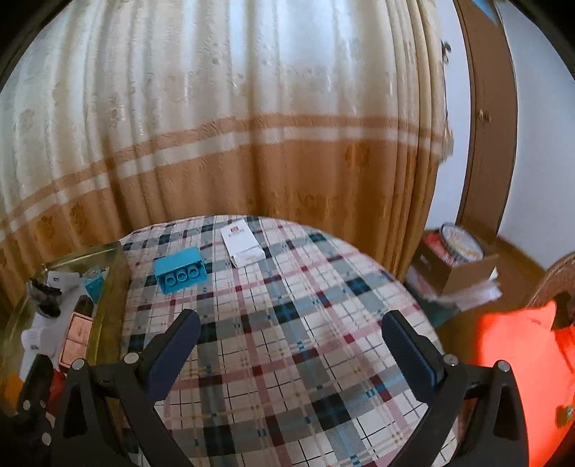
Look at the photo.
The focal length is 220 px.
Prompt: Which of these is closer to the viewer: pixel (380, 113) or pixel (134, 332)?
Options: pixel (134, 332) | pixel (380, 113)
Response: pixel (134, 332)

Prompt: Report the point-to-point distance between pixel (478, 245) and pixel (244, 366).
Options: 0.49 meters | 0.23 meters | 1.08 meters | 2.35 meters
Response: 1.08 meters

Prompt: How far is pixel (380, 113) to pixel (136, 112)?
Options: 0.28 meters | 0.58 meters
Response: 0.58 meters

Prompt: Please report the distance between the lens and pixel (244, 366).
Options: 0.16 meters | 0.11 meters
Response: 0.16 meters

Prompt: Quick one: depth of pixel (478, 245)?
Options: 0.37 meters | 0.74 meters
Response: 0.74 meters

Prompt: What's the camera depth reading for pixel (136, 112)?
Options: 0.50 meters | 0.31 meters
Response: 0.31 meters

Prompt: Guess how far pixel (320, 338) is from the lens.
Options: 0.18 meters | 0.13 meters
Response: 0.18 meters

